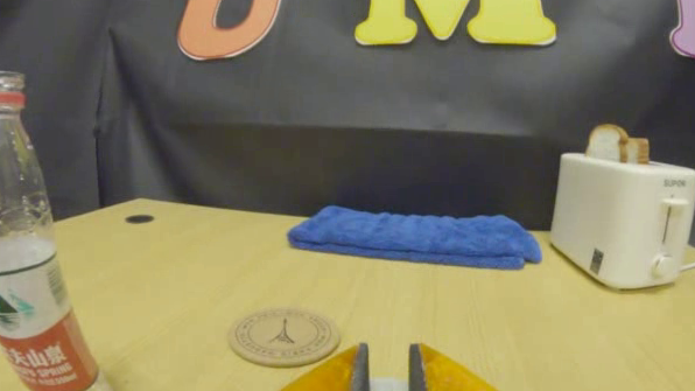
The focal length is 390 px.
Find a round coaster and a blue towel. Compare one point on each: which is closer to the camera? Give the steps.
Round coaster: at (281, 335), depth ≈ 29.3 cm
Blue towel: at (472, 242), depth ≈ 54.5 cm
Depths: 29.3 < 54.5
Closer: round coaster
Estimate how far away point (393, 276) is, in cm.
45.1
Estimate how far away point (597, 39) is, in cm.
53.1
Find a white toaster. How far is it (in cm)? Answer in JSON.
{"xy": [623, 203], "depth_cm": 38.3}
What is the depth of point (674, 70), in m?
0.49
